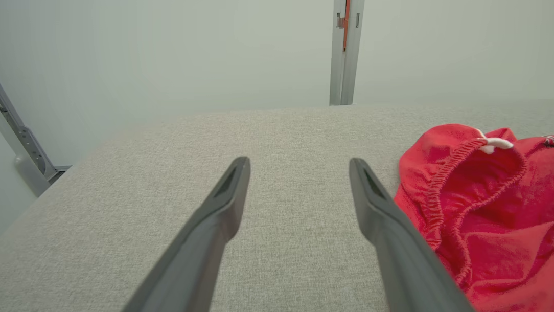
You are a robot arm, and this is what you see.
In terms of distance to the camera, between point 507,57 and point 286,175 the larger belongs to point 507,57.
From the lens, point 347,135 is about 35.6 cm away.
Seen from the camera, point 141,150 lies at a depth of 37.7 cm.
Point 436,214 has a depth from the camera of 18.6 cm.
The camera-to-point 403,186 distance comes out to 24.0 cm.
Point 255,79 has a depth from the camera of 74.2 cm.
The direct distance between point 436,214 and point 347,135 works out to 18.7 cm.
